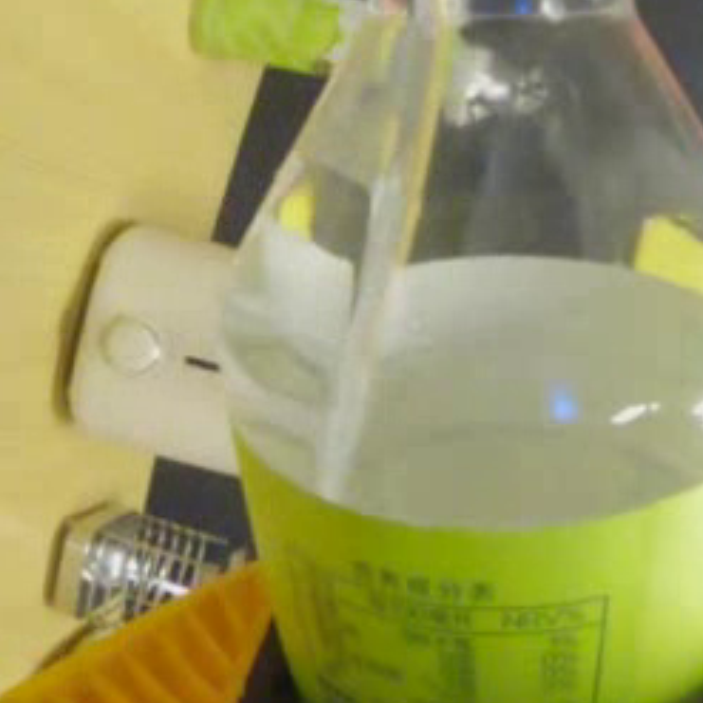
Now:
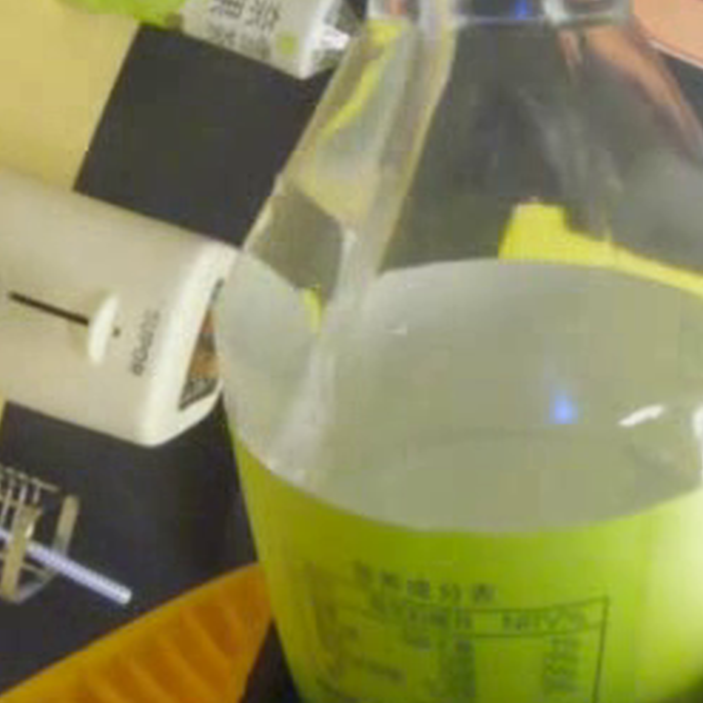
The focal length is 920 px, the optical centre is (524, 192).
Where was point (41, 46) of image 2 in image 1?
[183, 102]
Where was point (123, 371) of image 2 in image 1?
hidden
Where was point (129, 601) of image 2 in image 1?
hidden
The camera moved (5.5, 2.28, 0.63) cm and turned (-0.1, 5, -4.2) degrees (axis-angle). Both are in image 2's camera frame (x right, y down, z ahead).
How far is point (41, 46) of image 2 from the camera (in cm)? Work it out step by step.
Match in image 1: (183, 102)
Lens distortion: too large to triangulate
Depth by eye ≈ 56.8 cm
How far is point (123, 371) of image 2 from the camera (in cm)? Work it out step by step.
Match in image 1: hidden, so can't triangulate
Depth by eye ≈ 48.2 cm
